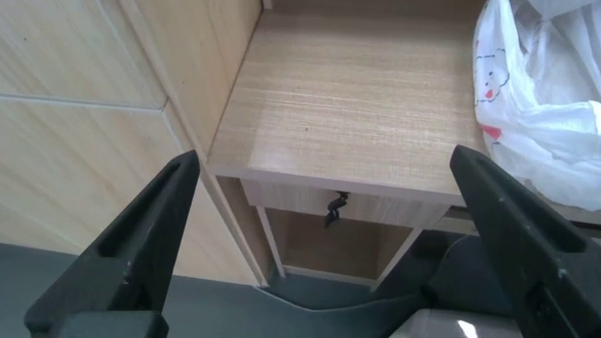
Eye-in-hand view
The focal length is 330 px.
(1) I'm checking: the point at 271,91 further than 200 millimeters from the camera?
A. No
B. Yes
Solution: B
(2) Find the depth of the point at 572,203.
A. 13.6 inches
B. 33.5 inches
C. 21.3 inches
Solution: A
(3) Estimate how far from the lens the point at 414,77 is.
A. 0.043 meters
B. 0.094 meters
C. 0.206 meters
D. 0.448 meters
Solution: D
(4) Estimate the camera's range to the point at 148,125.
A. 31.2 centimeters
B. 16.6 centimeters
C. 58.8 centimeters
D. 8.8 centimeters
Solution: A
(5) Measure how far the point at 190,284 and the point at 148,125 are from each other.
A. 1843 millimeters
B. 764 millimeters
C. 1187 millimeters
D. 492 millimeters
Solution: B
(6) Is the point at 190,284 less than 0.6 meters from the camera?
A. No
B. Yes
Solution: A
